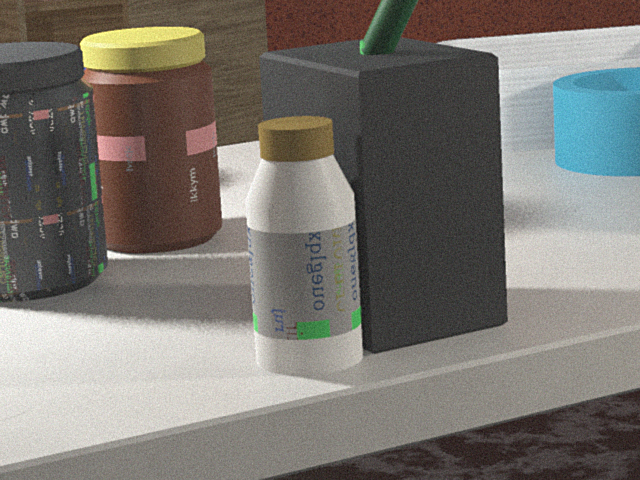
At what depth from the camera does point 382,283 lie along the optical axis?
78.9 centimetres

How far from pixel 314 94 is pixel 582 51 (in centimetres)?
57.2

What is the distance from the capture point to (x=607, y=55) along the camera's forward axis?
133.9 cm

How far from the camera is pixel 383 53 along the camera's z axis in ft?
2.656

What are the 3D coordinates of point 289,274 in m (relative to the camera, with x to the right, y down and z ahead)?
(-0.012, 0.014, 0.763)

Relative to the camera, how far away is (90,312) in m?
0.884

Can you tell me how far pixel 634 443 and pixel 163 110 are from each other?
1.800 metres

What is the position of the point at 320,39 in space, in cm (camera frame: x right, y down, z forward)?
(0.1, -43.3, 412.4)

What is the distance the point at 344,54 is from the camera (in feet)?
2.680

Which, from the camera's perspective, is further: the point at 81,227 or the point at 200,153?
the point at 200,153

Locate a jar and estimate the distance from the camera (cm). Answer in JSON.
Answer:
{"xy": [155, 138], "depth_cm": 97.0}

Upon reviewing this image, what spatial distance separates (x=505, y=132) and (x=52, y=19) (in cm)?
210.2

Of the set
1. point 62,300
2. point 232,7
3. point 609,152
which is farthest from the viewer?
point 232,7

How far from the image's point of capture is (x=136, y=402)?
2.465 ft

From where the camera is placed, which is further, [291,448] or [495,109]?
[495,109]

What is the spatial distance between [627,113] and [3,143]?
38.5cm

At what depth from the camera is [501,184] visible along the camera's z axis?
2.654 feet

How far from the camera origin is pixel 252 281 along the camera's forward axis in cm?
78.0
